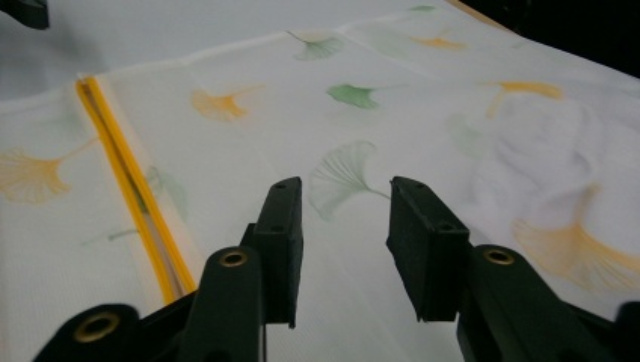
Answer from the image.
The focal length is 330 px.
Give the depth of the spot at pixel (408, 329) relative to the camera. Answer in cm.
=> Approximately 16.0 cm
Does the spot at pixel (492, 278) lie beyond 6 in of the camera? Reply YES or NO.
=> NO
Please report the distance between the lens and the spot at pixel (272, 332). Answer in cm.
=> Approximately 15.9 cm
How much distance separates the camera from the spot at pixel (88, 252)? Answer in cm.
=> Approximately 17.7 cm
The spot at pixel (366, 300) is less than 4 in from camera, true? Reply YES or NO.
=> NO
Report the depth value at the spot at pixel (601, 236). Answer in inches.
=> Approximately 7.7 in
